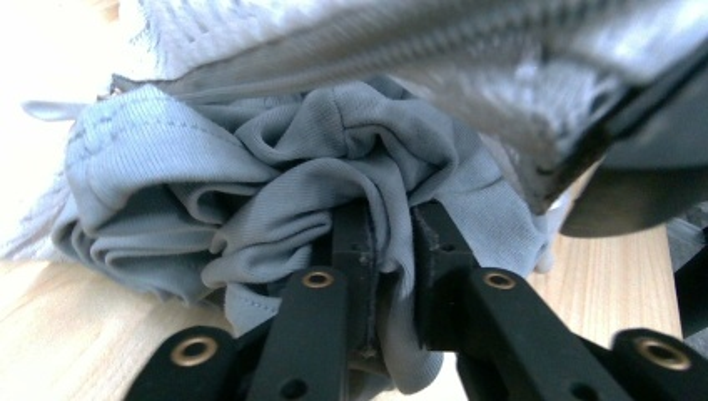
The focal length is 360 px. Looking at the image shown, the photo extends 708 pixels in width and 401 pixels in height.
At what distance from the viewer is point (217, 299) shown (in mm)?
127

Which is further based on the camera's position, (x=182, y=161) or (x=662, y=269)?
(x=662, y=269)

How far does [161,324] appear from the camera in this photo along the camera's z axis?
0.397 feet

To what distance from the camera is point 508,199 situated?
0.103 m

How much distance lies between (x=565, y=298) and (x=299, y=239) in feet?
0.490

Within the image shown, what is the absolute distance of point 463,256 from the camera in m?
0.076

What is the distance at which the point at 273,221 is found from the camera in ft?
0.294

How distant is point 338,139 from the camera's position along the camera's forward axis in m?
0.091

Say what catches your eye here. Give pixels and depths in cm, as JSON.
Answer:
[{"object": "grey garment", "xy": [276, 184], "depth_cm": 9.0}]

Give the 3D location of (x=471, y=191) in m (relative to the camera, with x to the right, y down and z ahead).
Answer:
(0.033, -0.003, 0.103)

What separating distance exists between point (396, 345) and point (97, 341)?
108 millimetres

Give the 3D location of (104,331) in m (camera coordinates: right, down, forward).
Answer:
(-0.088, 0.046, 0.126)

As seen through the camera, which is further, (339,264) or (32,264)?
(32,264)

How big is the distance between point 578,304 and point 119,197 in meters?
0.196

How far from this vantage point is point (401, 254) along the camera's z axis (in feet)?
0.263

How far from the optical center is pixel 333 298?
0.064 meters

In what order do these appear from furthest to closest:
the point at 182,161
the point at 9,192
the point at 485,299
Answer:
the point at 9,192, the point at 182,161, the point at 485,299
